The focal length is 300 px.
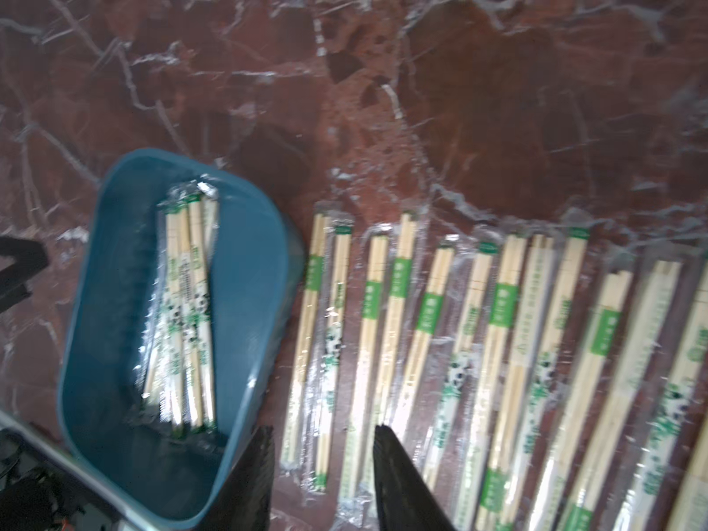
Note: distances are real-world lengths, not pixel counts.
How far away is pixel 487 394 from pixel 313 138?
219 millimetres

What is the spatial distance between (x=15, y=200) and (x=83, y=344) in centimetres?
23.3

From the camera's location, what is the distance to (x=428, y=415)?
0.23m

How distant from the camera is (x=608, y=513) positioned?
209 millimetres

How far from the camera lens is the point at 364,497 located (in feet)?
0.78

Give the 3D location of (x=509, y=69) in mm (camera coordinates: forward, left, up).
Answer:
(212, -102, 122)

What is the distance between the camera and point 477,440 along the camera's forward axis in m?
0.22

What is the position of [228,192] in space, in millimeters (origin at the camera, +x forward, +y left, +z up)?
(247, 109, 59)

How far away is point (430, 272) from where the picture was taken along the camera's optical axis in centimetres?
22.6

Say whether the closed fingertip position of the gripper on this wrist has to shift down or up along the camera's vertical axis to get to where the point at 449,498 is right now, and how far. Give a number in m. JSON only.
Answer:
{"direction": "down", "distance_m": 0.109}

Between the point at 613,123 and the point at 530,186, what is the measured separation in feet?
0.18

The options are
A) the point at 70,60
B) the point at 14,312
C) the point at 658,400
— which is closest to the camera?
the point at 658,400

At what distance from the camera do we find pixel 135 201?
0.23 meters

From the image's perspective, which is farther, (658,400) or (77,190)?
(77,190)

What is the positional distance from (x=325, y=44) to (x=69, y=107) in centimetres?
28.6

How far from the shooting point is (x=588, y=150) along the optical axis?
0.21 meters

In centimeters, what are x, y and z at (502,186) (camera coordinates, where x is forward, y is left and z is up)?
(21.6, -9.9, 5.0)

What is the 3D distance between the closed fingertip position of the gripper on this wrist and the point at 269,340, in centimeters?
10.2

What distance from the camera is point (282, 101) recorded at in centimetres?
24.3

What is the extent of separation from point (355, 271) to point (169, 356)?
18.4cm

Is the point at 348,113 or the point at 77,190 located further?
the point at 77,190

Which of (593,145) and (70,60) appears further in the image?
(70,60)

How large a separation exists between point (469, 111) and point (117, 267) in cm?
29.8

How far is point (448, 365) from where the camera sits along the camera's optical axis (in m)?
0.23

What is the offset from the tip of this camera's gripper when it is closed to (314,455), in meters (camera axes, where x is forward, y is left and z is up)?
(0.152, 0.024, -0.097)

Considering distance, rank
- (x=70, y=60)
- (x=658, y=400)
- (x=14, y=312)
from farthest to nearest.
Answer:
1. (x=14, y=312)
2. (x=70, y=60)
3. (x=658, y=400)

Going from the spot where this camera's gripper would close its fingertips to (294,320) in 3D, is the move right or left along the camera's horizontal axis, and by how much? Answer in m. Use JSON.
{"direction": "left", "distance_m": 0.041}
